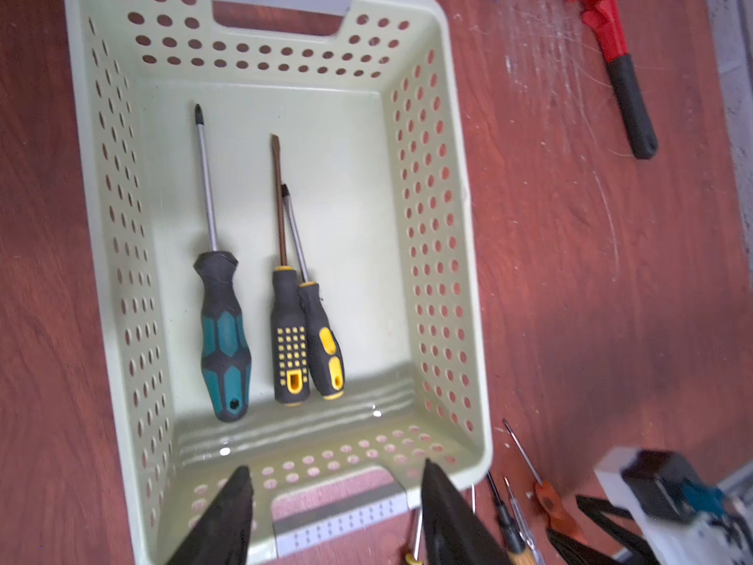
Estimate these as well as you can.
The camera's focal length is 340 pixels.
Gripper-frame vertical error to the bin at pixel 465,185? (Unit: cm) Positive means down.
-4.3
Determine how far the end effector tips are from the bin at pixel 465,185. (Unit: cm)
18.6
